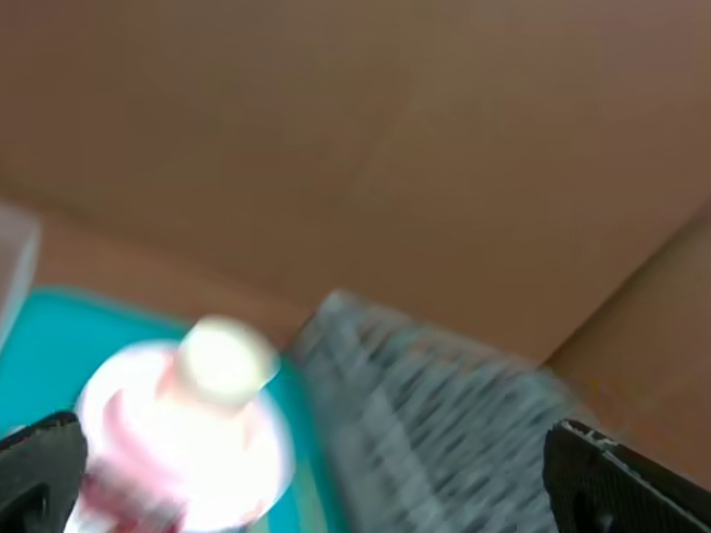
Order the spot at [102, 462] and the spot at [488, 289] by distance to the camera: which is closest? -> spot at [102, 462]
Order the spot at [686, 323] and the spot at [187, 236] by distance to the camera: which is closest? -> spot at [187, 236]
Order the spot at [528, 483] and the spot at [456, 511] by distance to the camera: which is closest? -> spot at [456, 511]
Tell me the distance from the camera to the spot at [495, 446]. Give it in millimeters. Digits only. -> 658
How far apart are the spot at [488, 289] and the spot at [495, 446] in real space, point to point (millimeters)? Digits only. -> 301
